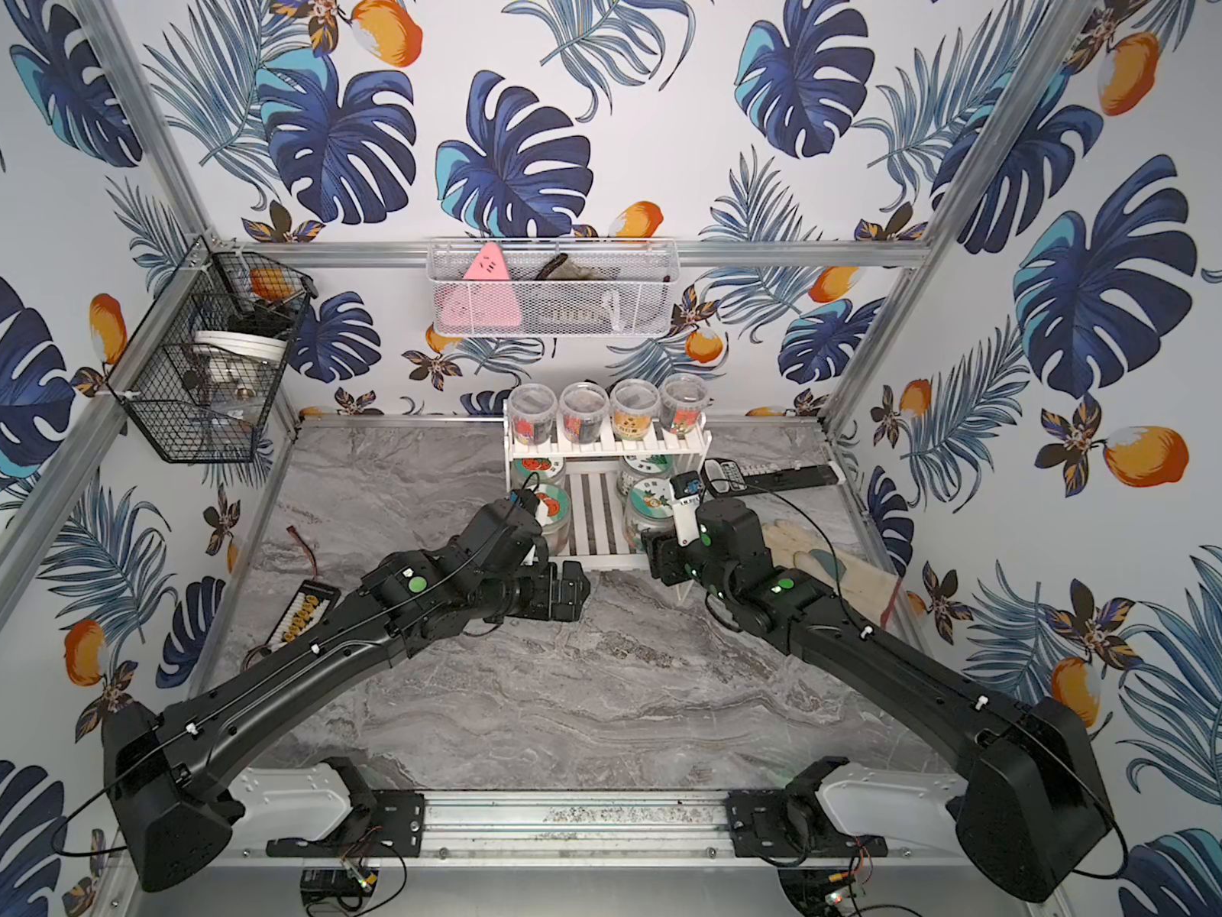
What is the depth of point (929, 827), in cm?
51.2
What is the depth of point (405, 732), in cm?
84.5
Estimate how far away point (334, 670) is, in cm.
44.9
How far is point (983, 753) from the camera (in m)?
0.418
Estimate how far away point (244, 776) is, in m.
0.519
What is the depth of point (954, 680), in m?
0.476
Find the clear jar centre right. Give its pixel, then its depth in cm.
(685, 398), 79.8 cm
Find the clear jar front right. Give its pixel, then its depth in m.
(635, 403), 0.795 m
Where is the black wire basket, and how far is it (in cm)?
(216, 372), 92.6 cm
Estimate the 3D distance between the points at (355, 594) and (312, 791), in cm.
25.9
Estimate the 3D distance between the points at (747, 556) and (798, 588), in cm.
6.0
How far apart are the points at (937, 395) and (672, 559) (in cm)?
59.1
